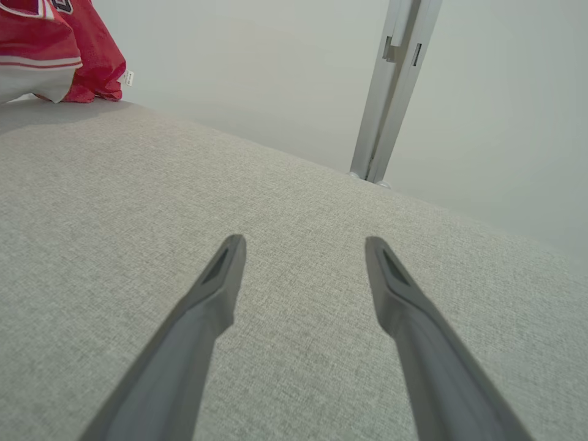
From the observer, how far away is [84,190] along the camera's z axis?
0.256 meters

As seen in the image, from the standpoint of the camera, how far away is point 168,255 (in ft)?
0.678

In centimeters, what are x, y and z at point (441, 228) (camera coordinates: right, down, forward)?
(14.0, 0.7, 28.6)

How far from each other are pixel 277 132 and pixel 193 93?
0.253 m

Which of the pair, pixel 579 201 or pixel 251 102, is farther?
pixel 251 102

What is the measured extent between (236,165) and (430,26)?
418mm

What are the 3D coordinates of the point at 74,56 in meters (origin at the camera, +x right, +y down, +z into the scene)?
(-0.288, -0.215, 0.385)

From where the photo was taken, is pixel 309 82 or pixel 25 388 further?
pixel 309 82

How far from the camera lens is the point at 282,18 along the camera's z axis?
585mm

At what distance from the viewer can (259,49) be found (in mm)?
637

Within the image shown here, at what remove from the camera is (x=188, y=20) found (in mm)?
676

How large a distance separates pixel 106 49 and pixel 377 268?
20.76 inches

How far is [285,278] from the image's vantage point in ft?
0.660

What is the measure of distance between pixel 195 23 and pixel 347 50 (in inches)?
14.30

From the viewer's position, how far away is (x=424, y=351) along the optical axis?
6.7cm

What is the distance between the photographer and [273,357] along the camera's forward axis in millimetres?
157

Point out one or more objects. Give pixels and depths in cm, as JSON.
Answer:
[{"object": "garment", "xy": [18, 49], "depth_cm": 34.8}]

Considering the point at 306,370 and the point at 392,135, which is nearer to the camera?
the point at 306,370
